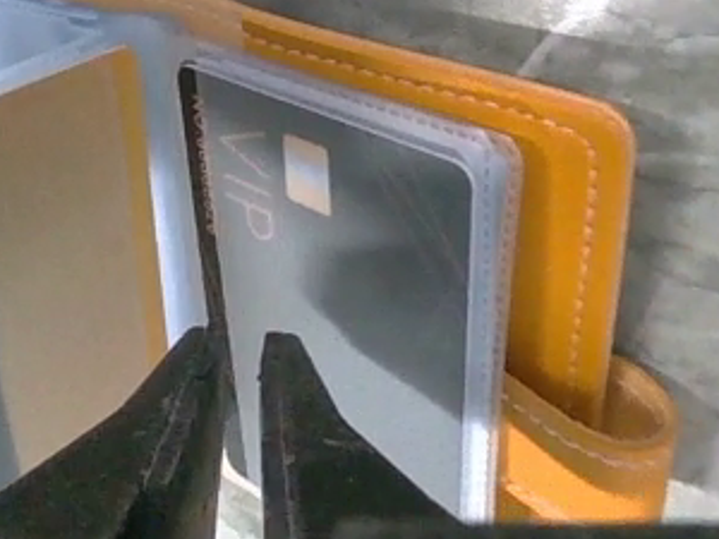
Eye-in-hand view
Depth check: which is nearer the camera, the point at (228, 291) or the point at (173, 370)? point at (173, 370)
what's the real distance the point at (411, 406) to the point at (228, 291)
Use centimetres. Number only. 3.7
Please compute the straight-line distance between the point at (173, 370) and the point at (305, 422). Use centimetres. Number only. 2.5
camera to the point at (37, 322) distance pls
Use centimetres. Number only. 15.0
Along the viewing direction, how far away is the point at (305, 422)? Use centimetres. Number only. 10.5
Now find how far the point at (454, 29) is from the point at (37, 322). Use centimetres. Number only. 7.3
